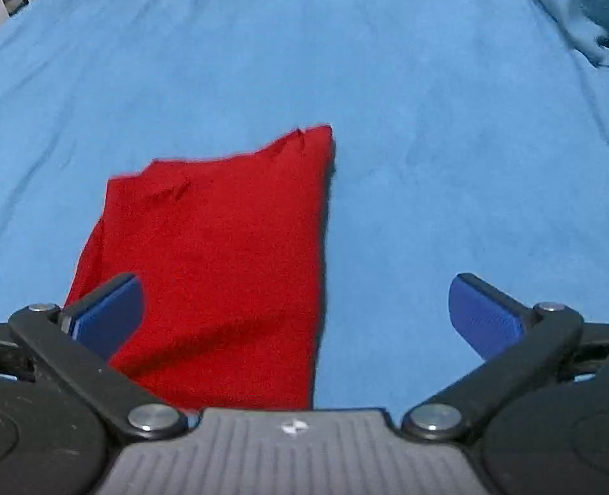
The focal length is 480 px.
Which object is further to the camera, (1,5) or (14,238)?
(1,5)

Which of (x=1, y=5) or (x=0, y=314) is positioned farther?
(x=1, y=5)

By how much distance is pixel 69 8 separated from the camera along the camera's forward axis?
37.17 inches

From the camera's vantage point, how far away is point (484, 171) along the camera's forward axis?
1.635ft

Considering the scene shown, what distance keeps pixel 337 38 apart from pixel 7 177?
543mm

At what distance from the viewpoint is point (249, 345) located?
0.391 metres

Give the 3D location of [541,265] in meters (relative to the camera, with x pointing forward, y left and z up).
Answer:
(0.415, -0.221, -0.021)

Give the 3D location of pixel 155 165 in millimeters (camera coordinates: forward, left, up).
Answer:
(539, 174, 93)

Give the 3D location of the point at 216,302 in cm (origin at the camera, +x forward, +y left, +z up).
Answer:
(42.1, 7.8, -5.0)

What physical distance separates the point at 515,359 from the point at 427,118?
52.9cm

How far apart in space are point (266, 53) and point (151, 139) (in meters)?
0.246

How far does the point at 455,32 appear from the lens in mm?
682

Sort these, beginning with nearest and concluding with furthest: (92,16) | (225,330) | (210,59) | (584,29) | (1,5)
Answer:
(225,330), (584,29), (210,59), (92,16), (1,5)

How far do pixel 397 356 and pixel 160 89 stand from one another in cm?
51.3

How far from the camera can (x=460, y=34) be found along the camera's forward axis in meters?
0.677

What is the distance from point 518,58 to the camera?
1.993ft

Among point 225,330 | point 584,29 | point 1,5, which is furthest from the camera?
point 1,5

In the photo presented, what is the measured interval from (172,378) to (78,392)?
0.329m

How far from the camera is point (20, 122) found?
636 millimetres

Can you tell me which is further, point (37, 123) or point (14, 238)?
point (37, 123)

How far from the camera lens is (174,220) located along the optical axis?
486mm

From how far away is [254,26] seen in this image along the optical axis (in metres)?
0.773

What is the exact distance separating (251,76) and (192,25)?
0.811 feet
